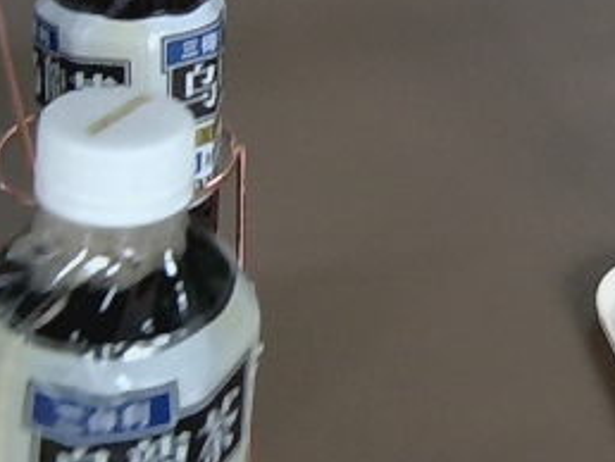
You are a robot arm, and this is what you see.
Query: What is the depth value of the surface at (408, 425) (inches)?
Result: 20 inches
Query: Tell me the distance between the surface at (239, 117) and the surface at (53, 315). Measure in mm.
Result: 462 millimeters
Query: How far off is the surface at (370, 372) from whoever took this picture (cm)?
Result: 53 centimeters
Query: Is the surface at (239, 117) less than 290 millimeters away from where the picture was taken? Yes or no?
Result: no
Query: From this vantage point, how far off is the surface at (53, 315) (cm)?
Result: 25 centimeters
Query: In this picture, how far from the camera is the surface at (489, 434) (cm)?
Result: 50 centimeters
